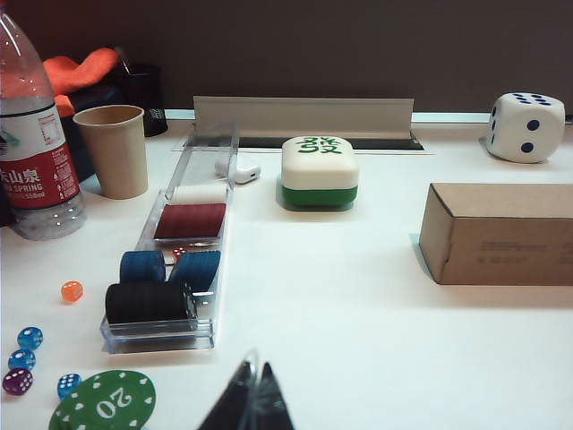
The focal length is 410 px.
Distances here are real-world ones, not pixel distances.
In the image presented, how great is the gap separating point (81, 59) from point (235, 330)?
59.7 cm

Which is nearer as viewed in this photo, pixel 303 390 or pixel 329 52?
pixel 303 390

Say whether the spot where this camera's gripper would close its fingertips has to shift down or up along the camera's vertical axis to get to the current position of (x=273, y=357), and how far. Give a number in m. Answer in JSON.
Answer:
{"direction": "down", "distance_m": 0.060}

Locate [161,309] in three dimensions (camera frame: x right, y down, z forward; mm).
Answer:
(-90, 63, 277)

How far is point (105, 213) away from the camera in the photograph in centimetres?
45.1

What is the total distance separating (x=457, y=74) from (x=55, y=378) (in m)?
0.693

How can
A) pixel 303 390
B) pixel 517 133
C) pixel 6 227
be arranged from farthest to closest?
pixel 517 133 → pixel 6 227 → pixel 303 390

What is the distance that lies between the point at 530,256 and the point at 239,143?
0.443 metres

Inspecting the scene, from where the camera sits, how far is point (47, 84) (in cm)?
36.4

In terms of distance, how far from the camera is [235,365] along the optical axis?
10.92 inches

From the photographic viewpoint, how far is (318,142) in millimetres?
476

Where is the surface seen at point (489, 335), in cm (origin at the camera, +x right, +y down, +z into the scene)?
(14.4, 8.8, 30.1)

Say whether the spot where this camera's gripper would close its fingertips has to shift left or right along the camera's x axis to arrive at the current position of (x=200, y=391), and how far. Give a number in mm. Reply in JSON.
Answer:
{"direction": "left", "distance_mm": 50}

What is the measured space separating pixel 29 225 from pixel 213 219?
0.589 feet

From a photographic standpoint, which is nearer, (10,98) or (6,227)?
(10,98)

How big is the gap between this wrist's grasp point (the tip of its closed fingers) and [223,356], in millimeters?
202

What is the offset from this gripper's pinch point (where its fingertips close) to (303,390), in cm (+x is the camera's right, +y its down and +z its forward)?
(1.5, 7.4, 16.6)

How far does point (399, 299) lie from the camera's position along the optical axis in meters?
0.334

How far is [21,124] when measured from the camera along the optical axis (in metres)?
0.347

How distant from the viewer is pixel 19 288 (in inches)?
13.56

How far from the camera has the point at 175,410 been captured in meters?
0.248

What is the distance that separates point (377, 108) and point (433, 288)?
41.3cm

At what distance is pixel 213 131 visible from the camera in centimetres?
67.6

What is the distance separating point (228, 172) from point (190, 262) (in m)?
0.213

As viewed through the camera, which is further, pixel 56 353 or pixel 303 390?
pixel 56 353

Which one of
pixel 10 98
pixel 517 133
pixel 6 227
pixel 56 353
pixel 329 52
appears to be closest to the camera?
pixel 56 353

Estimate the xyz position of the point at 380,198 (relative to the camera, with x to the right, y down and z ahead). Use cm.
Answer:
(10.4, -2.1, 48.5)
